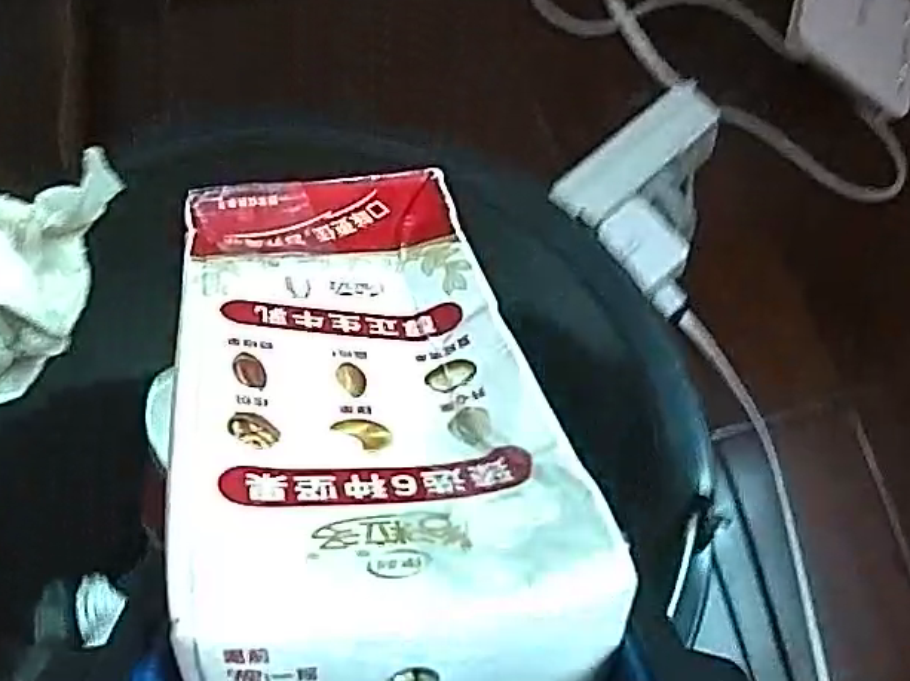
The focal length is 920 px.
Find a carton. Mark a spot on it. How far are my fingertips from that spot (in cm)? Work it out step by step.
Where the fingertips would meet: pixel (393, 591), depth ≈ 12.9 cm
Carton: pixel (380, 474), depth ≈ 11.0 cm
Ahead = object depth − fingertip depth = 11.0 − 12.9 = -1.9 cm
Right of the fingertips ≈ -0.2 cm
Down from the fingertips ≈ -2.0 cm
Straight-line distance = √(ahead² + right² + down²) = √((-1.9)² + (-0.2)² + (-2.0)²) = 2.8 cm
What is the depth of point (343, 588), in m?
0.094
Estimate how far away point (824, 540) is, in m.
0.480
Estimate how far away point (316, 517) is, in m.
0.103
